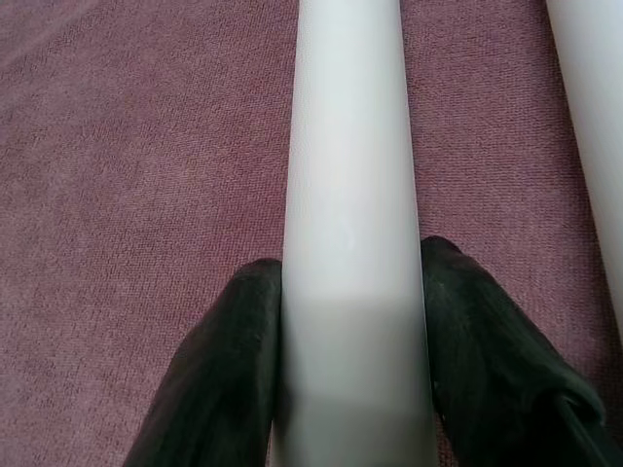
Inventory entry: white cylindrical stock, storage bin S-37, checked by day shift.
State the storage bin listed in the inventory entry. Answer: S-37
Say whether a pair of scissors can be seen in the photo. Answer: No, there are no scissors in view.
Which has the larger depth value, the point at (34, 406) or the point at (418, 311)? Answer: the point at (34, 406)
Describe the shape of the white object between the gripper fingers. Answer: Long and cylindrical
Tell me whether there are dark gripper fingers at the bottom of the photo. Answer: Yes, two dark fingers are visible there.
